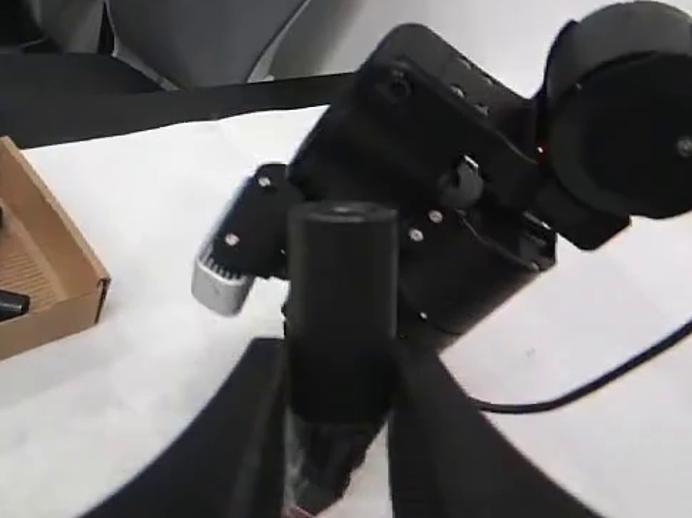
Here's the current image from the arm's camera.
How far is pixel [477, 480] from me, looking through this camera (millimeters)? Roughly is fine.
78
How far is the black sleeve at [341, 274] from me, looking through this camera (millimeters)? Roughly is fine.
113
How far is pixel [84, 320] from me, looking through this camera (millimeters)? Roughly is fine.
428
How far is pixel [237, 398] from me, looking through this camera (millimeters)? Roughly is fine.
95
How far is pixel [100, 490] from me, looking through this camera (millimeters)? Roughly is fine.
370
How far is pixel [343, 156] from me, looking through this camera (millimeters)? Roughly is fine.
260
